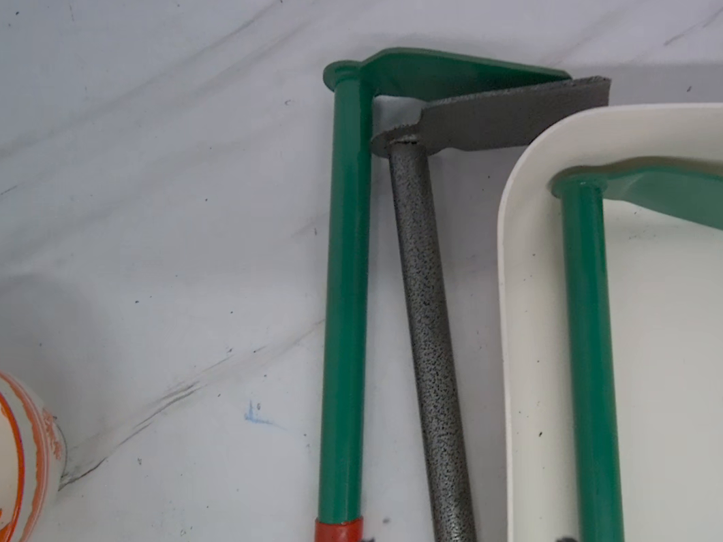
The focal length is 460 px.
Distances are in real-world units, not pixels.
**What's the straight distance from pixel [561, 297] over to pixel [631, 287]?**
A string stretched from pixel [561, 297] to pixel [631, 287] would measure 3.9 centimeters.

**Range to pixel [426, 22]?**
Seen from the camera, pixel [426, 22] lies at a depth of 28.9 centimeters.

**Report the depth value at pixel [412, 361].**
Measured from the camera, pixel [412, 361] is 25.9 centimeters away.

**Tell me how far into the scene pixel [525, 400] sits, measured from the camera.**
Relative to the camera, pixel [525, 400] sits at a depth of 24.0 centimeters.

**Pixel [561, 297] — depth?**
From the viewpoint of this photo, pixel [561, 297] is 24.1 centimeters away.

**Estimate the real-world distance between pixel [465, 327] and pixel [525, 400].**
In the real scene, pixel [465, 327] and pixel [525, 400] are separated by 5.1 centimeters, point to point.

